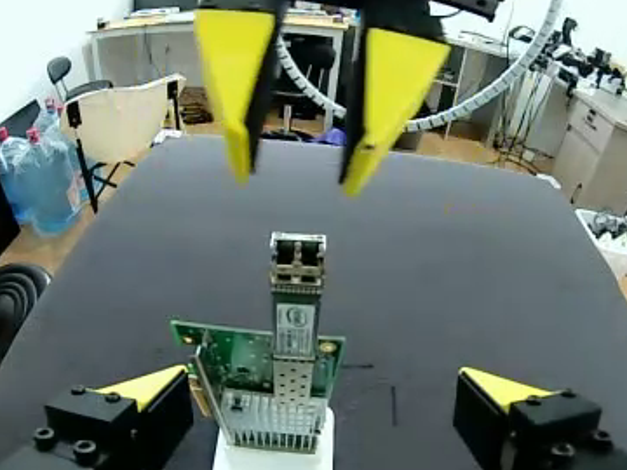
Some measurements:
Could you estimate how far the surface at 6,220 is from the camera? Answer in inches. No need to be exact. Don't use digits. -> Fifty-one inches.
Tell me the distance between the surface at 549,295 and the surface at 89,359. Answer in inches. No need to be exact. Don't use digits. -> Nineteen inches.
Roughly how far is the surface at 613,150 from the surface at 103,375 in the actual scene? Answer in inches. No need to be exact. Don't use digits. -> Seventy-nine inches.
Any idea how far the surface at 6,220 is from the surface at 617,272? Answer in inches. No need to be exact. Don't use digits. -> One hundred twenty-one inches.
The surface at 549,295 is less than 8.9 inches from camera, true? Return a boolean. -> False
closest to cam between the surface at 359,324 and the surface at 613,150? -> The surface at 359,324.
